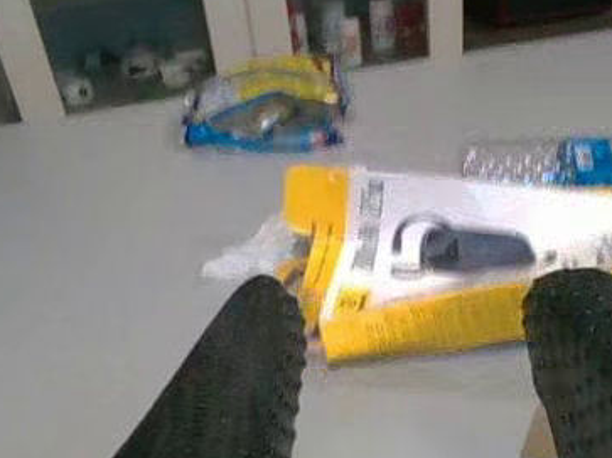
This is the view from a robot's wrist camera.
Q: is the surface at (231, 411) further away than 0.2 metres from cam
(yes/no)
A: No.
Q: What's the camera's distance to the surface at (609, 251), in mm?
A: About 311 millimetres from the camera.
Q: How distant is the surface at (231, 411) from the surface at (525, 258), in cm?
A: It's about 28.5 centimetres.
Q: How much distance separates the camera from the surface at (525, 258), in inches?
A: 13.0 inches.
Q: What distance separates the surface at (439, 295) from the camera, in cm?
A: The camera is 28.5 centimetres from the surface at (439, 295).
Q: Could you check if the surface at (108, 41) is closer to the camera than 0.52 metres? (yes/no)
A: No.
